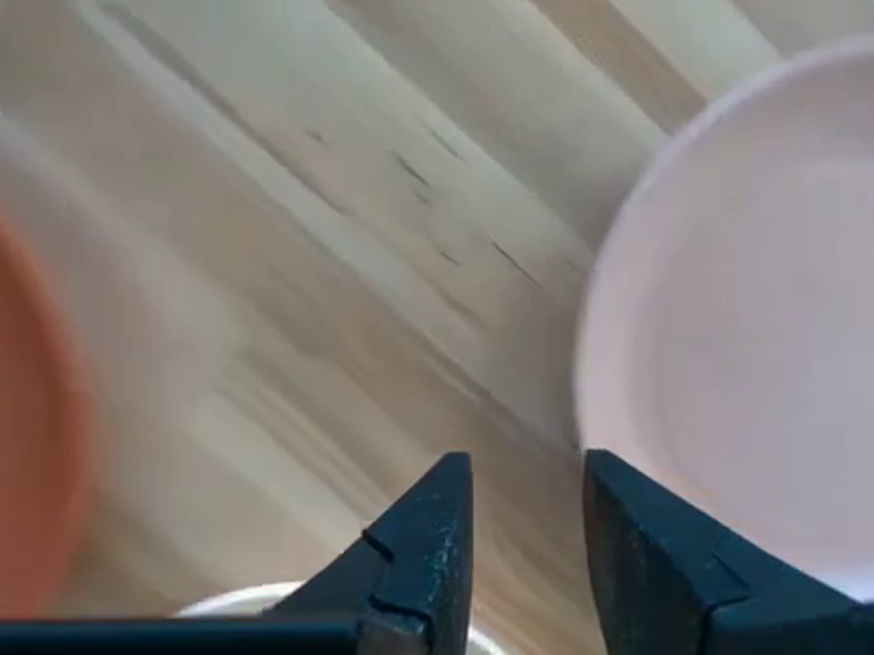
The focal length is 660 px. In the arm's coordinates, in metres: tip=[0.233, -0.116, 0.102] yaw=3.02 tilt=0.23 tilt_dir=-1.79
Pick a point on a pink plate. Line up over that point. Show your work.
Pink plate: at (824, 306)
Where the gripper would land: (493, 379)
Gap right in the picture: about 0.116 m
Gap up in the picture: about 0.025 m
Picture right, in the arm's axes = (cos(yaw), sin(yaw)) = (cos(3.02), sin(3.02)) = (-0.993, 0.121)
Picture up, in the arm's axes = (-sin(yaw), cos(yaw)) = (-0.121, -0.993)
Move = gap right * picture right + gap up * picture up = 0.116 * (-0.993, 0.121) + 0.025 * (-0.121, -0.993) = (-0.118, -0.011) m
New position = tip + move = (0.233, -0.116) + (-0.118, -0.011) = (0.115, -0.127) m
Distance to move = sqrt((-0.118)^2 + (-0.011)^2) = 0.119 m
Lined up to begin with (within 0.02 m)? 0.119 >= 0.02, so no
